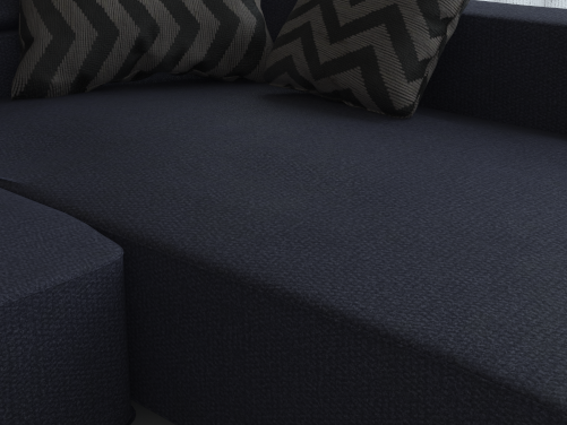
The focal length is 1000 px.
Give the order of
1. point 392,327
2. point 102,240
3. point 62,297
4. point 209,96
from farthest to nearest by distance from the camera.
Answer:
point 209,96, point 102,240, point 62,297, point 392,327

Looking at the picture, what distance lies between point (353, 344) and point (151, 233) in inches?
14.8

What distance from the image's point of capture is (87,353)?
1.36 m

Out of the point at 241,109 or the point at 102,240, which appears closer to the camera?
the point at 102,240

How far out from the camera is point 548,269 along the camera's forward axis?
1224mm

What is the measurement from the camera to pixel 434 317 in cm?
114

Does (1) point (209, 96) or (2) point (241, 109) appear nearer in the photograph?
(2) point (241, 109)

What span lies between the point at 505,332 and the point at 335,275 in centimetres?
23

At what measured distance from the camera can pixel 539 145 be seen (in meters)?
1.69

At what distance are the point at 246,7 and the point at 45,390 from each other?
111cm

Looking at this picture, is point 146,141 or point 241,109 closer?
point 146,141

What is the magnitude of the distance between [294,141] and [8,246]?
518 mm

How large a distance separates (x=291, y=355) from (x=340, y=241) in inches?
6.5

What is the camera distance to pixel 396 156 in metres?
1.61

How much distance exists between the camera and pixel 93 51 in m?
2.08

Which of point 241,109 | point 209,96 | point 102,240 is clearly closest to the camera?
point 102,240

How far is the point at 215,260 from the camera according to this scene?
1.32m

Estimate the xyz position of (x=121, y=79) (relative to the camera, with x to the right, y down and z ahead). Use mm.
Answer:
(-352, -287, 2160)

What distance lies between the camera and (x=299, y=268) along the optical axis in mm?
1269

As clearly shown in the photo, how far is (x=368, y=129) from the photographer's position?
1.77 m

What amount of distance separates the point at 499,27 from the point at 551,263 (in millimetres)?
766

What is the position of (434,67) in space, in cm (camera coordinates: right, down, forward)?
(29, -27, 187)

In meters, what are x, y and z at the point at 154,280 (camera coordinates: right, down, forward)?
(-0.18, 0.09, 1.40)
